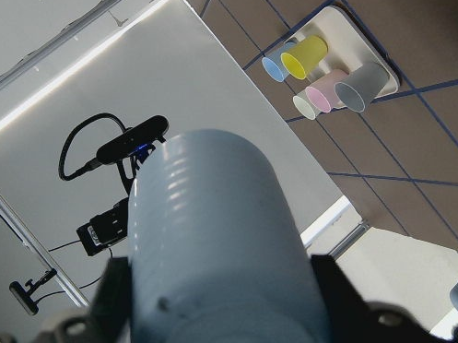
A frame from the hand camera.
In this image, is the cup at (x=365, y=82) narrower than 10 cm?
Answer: yep
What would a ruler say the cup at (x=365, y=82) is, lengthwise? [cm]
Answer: 10 cm
